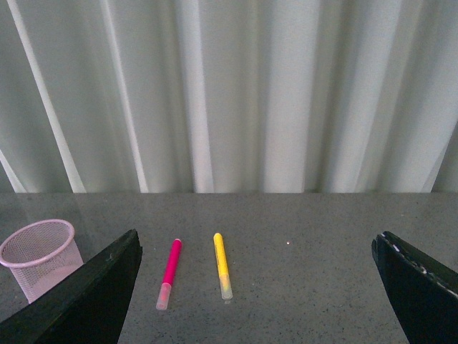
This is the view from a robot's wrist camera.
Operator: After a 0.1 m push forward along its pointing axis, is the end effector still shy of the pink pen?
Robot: yes
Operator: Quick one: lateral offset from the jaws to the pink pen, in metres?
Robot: left: 0.101 m
